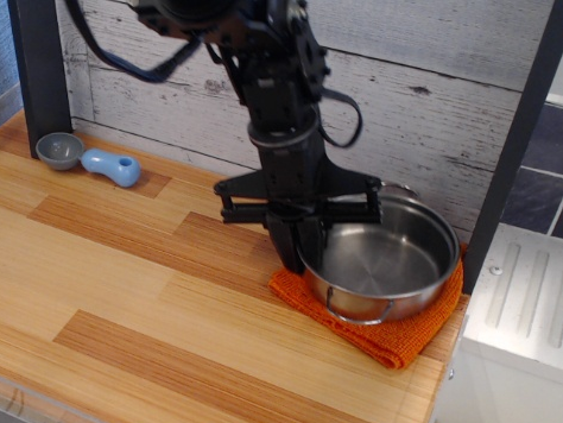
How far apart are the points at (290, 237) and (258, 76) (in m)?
0.115
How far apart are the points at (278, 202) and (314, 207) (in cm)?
2.2
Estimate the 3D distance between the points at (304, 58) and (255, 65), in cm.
3.8
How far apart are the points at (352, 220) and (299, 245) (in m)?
0.052
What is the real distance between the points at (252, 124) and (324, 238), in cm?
9.0
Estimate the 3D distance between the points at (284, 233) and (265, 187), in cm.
3.2
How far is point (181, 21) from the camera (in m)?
0.318
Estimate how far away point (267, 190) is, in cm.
43.9
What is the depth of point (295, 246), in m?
0.476
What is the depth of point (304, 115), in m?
0.401
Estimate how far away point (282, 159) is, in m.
0.416
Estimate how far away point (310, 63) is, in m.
0.375
